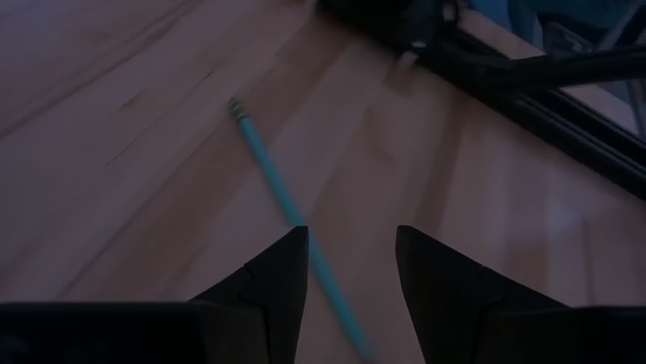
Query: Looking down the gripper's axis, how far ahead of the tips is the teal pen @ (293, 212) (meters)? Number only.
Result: 0.086
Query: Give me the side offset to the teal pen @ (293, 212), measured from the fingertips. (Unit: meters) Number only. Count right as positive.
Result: -0.030
